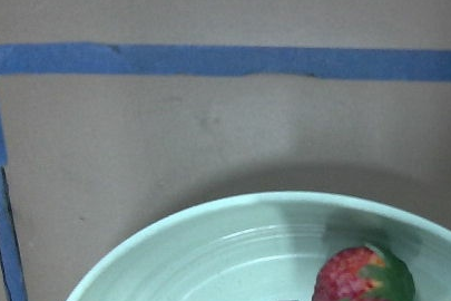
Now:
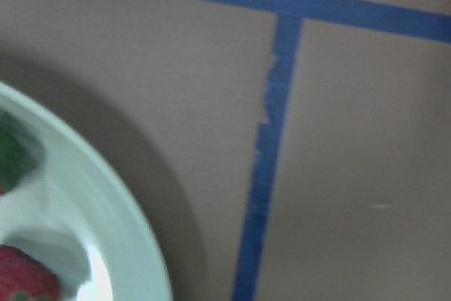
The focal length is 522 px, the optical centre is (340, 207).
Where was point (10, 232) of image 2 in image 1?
out of view
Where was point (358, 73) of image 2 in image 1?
out of view
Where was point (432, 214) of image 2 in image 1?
out of view
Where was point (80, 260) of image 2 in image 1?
out of view
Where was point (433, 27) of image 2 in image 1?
out of view
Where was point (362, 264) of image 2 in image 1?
out of view
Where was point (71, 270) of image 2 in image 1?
out of view
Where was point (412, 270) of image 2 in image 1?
out of view
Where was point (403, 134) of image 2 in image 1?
out of view
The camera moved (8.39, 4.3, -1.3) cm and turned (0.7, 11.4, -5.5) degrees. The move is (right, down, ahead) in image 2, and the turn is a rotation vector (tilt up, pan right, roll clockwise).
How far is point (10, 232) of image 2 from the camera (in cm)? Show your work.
Match in image 1: out of view, so can't triangulate
Estimated depth ~ 20.0 cm
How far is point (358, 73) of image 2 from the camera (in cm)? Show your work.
Match in image 1: out of view, so can't triangulate
Estimated depth ~ 20.0 cm
